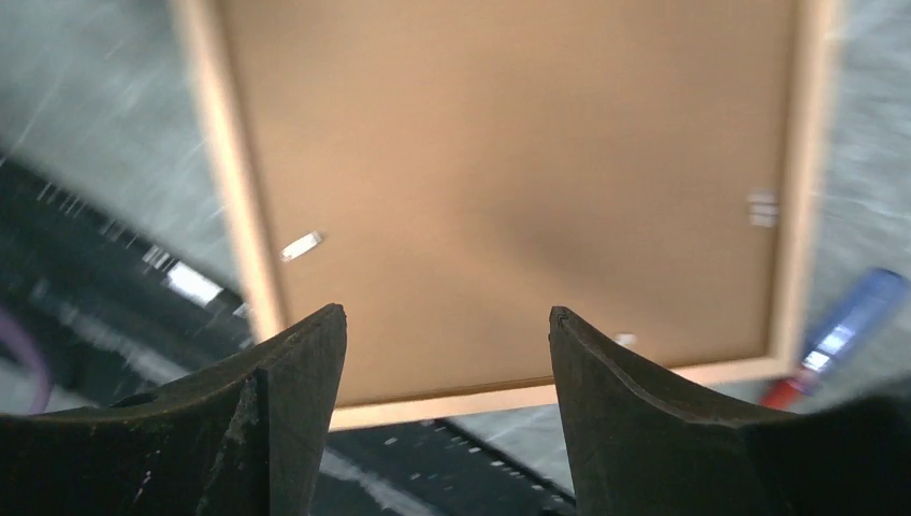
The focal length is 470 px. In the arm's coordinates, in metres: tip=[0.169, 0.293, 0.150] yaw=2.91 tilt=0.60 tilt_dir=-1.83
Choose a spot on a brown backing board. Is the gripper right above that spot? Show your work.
Brown backing board: at (520, 149)
Spot straight below the gripper: (451, 225)
Offset right in the picture ≈ 0.040 m
Offset up in the picture ≈ 0.045 m
Picture right, in the arm's axes = (cos(yaw), sin(yaw)) = (cos(2.91), sin(2.91)) = (-0.973, 0.230)
Picture up, in the arm's axes = (-sin(yaw), cos(yaw)) = (-0.230, -0.973)
Move = offset right × picture right + offset up × picture up = 0.040 × (-0.973, 0.230) + 0.045 × (-0.230, -0.973) = (-0.049, -0.035) m
New position = tip + move = (0.169, 0.293) + (-0.049, -0.035) = (0.120, 0.258) m
Distance to move = √((-0.049)² + (-0.035)²) = 0.060 m
Lined up (within 0.02 m)? 0.060 ≥ 0.02, so no
